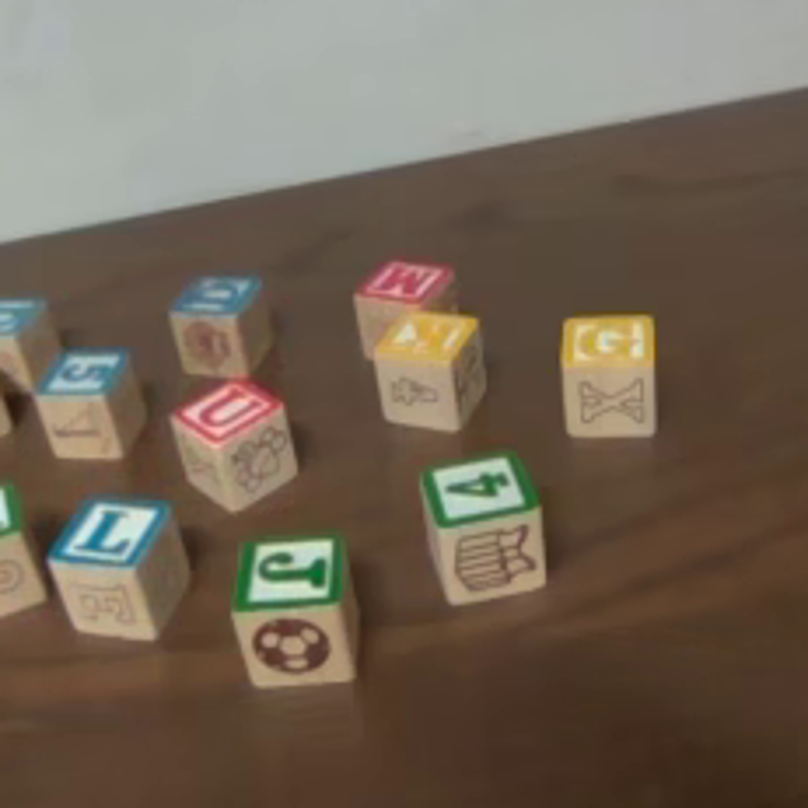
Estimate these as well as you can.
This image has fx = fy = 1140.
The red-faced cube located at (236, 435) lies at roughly 383 millimetres from the camera.
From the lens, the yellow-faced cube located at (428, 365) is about 398 millimetres away.
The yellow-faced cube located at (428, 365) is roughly 39 millimetres across.
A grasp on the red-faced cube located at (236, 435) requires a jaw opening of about 41 millimetres.
